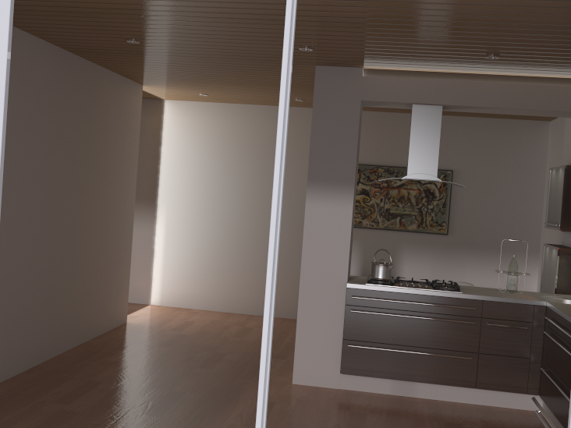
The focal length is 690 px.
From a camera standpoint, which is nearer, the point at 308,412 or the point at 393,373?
the point at 308,412

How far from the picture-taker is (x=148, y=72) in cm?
687

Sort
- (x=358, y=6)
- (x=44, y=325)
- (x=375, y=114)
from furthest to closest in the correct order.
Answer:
(x=375, y=114), (x=44, y=325), (x=358, y=6)

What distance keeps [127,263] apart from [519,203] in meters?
4.72

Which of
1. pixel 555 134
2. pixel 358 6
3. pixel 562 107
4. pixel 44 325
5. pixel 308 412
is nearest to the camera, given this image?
pixel 358 6

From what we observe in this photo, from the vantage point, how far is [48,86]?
5.71m

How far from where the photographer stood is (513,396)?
563 centimetres

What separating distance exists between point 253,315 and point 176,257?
1.26 metres

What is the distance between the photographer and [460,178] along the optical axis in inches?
335

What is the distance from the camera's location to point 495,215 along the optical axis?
8.45m

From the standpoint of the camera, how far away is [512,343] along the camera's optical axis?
5541 mm

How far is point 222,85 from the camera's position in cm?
735

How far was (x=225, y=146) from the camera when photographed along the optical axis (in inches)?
352

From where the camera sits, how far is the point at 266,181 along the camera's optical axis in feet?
29.1

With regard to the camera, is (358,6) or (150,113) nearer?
(358,6)

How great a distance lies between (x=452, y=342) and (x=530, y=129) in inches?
150

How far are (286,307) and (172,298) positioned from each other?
1.52 meters

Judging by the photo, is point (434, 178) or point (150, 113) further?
point (150, 113)

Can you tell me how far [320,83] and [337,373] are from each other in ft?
8.01

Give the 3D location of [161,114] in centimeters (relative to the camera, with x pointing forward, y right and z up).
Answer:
(905, -163, 131)

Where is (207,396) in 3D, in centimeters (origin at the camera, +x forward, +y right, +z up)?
(538, -60, -141)

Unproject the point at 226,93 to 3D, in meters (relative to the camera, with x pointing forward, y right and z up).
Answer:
(8.01, -0.68, 1.39)

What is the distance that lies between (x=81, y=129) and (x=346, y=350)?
3.12 metres
